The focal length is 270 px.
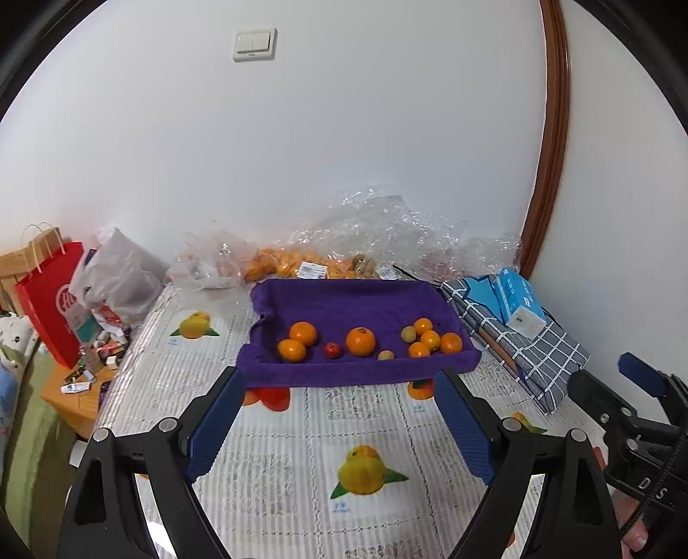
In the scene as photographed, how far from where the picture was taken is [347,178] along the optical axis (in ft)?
1.80

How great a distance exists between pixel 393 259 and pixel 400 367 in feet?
0.94

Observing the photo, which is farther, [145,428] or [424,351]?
[424,351]

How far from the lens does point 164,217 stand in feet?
1.74

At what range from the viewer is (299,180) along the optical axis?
539mm

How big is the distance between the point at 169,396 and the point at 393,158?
623 mm

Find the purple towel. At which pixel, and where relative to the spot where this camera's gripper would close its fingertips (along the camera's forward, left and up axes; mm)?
(344,301), offset (371, -8, 30)

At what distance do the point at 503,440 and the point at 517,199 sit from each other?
794mm

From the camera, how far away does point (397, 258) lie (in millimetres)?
576

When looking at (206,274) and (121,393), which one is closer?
(121,393)

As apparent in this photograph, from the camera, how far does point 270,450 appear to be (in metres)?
0.26

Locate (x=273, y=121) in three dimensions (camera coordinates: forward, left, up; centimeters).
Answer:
(45.6, 14.1, 37.6)

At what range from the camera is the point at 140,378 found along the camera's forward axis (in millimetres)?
297

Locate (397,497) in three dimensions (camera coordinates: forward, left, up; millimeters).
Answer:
(221, -62, -214)

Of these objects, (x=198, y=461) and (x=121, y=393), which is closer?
(x=198, y=461)

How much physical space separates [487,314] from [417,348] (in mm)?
176

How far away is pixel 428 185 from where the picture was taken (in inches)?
22.65

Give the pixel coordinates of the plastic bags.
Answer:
[300,267]

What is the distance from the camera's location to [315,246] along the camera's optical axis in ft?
1.90
